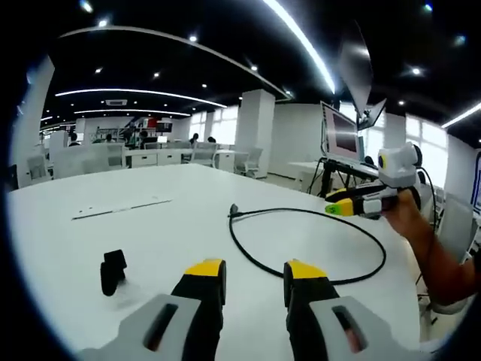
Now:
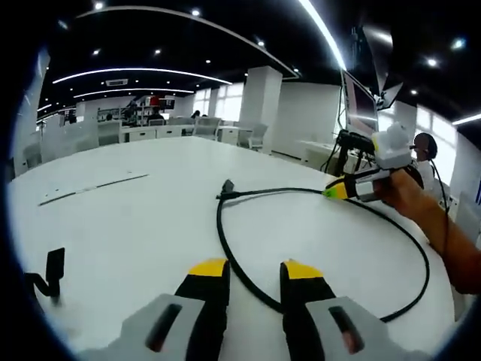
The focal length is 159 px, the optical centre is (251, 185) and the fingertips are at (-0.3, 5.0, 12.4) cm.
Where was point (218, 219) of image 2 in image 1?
[232, 229]
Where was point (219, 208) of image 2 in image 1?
[230, 224]
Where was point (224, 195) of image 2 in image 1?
[232, 214]
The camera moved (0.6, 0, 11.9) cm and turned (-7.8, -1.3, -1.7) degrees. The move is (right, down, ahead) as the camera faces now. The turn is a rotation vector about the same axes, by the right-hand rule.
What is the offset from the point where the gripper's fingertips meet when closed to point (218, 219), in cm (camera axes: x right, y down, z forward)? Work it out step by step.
Same point in image 1: (232, 229)
Lens distortion: small
With the camera's turn undone = (232, 229) rotated by (7.8, 1.3, 1.7) degrees = (235, 206)
Shift in x = 235 − 218 = 17 px
Pixels from centre = 235 − 251 = -16 px
Depth = (focal length × move right − pixels from centre × move ahead) ÷ shift = (159 × 0.6 − (-16) × 11.9) ÷ 17 = (95.4 − (-190.4)) ÷ 17 = 285.8 ÷ 17 = 16.8 cm
Right of the camera ≈ -3.6 cm
Down from the camera ≈ 3.7 cm
Offset = (right, down, depth) − fingertips = (-3.6, 3.7, 16.8) − (-0.3, 5.0, 12.4) = (-3.3, -1.3, 4.4) cm
Would the fingertips close on that exact spot? no
